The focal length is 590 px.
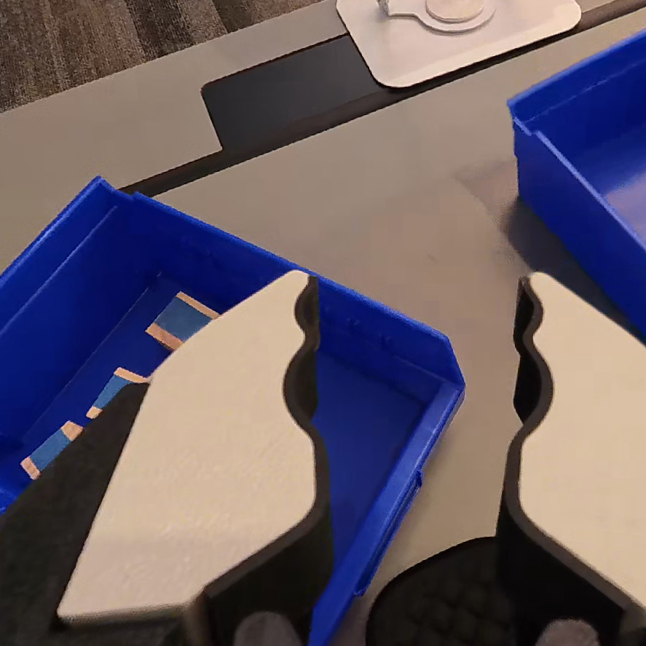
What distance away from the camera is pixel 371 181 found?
1.717 ft

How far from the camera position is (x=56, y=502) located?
8.0 centimetres

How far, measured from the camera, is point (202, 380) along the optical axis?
98 millimetres

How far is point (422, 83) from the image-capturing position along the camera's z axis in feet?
1.852

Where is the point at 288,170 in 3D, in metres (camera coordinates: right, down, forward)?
(-0.024, -0.140, 0.549)

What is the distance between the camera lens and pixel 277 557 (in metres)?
0.070

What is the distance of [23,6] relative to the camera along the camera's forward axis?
81.87 inches

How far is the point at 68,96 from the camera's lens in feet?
2.145

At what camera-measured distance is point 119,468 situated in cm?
8.3

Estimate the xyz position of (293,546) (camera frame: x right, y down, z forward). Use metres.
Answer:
(-0.002, 0.026, 0.071)

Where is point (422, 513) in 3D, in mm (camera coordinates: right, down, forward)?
(71, 128, 391)

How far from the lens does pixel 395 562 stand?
382mm
